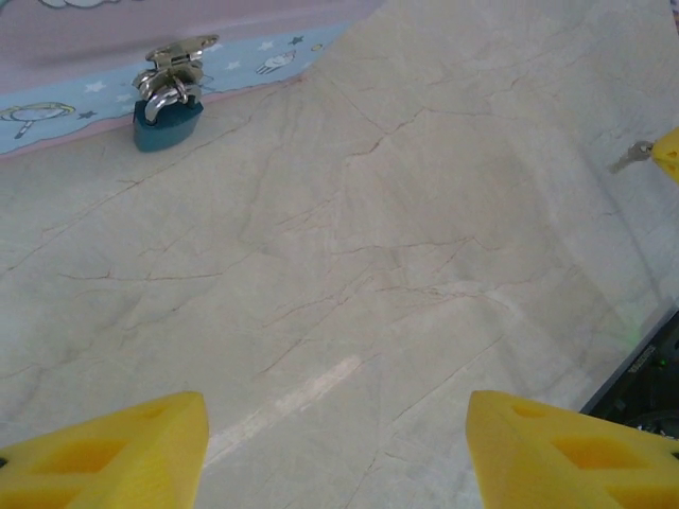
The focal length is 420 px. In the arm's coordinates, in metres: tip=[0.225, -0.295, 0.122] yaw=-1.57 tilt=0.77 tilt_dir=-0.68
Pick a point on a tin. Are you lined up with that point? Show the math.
Tin: at (64, 105)
Spot straight below the gripper: (211, 362)
Offset right in the picture ≈ -0.058 m
Offset up in the picture ≈ 0.086 m
Picture right, in the arm's axes = (cos(yaw), sin(yaw)) = (cos(-1.57), sin(-1.57)) = (0.001, -1.000)
Picture up, in the arm's axes = (-sin(yaw), cos(yaw)) = (1.000, 0.001)
Move = offset right × picture right + offset up × picture up = -0.058 × (0.001, -1.000) + 0.086 × (1.000, 0.001) = (0.086, 0.058) m
New position = tip + move = (0.225, -0.295) + (0.086, 0.058) = (0.311, -0.237) m
Distance to move = √(0.086² + 0.058²) = 0.104 m
Lined up (within 0.02 m)? 0.104 ≥ 0.02, so no
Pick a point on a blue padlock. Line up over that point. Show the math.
Blue padlock: at (167, 119)
Spot straight below the gripper: (211, 362)
Offset right in the picture ≈ -0.027 m
Offset up in the picture ≈ 0.093 m
Picture right, in the arm's axes = (cos(yaw), sin(yaw)) = (cos(-1.57), sin(-1.57)) = (0.001, -1.000)
Picture up, in the arm's axes = (-sin(yaw), cos(yaw)) = (1.000, 0.001)
Move = offset right × picture right + offset up × picture up = -0.027 × (0.001, -1.000) + 0.093 × (1.000, 0.001) = (0.093, 0.027) m
New position = tip + move = (0.225, -0.295) + (0.093, 0.027) = (0.318, -0.268) m
Distance to move = √(0.093² + 0.027²) = 0.097 m
Already lined up (within 0.02 m)? 0.097 ≥ 0.02, so no
